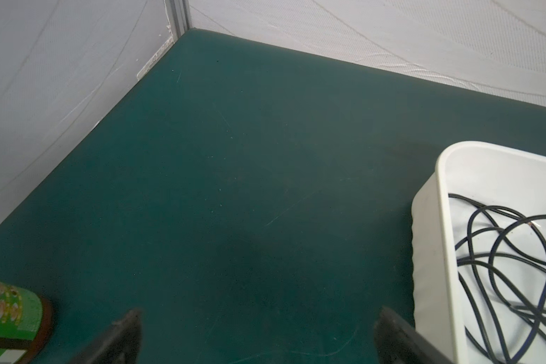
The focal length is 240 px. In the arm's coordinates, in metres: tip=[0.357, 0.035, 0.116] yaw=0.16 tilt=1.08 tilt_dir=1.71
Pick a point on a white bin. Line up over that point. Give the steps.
White bin: at (526, 182)
Spot straight below the gripper: (250, 346)
Offset right in the image ≈ 0.259 m
Offset up in the image ≈ 0.116 m
Image right, in the arm's axes = (cos(yaw), sin(yaw)) = (cos(0.16), sin(0.16)) = (0.987, 0.159)
Image up, in the arm's axes = (-sin(yaw), cos(yaw)) = (-0.159, 0.987)
Move = offset right · image right + offset up · image up = 0.259 · (0.987, 0.159) + 0.116 · (-0.159, 0.987) = (0.237, 0.156) m
Target = tip + move = (0.357, 0.035) + (0.237, 0.156) = (0.594, 0.191) m
Length of the move = √(0.237² + 0.156²) = 0.284 m
Lined up before moving (within 0.02 m)? 0.284 ≥ 0.02, so no
